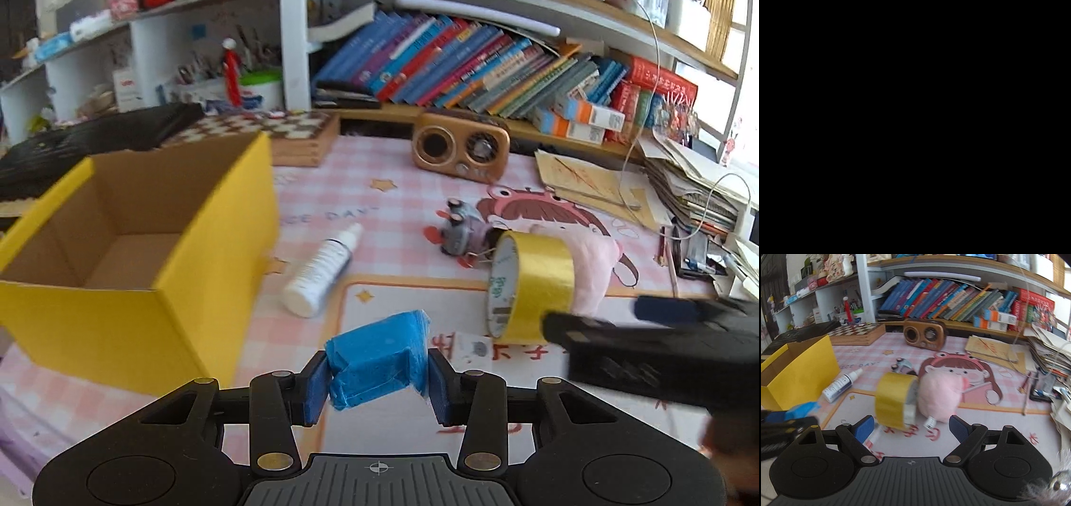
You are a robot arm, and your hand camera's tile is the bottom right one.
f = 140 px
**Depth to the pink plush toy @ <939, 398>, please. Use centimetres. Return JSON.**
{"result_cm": 20.1}

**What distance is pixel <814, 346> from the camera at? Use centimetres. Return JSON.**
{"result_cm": 27.6}

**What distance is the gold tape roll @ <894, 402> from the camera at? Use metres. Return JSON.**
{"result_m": 0.181}

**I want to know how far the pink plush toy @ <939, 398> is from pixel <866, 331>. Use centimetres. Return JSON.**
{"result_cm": 43.2}

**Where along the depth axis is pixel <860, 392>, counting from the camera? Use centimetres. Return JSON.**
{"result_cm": 31.2}

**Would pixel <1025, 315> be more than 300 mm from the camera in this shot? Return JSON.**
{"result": true}

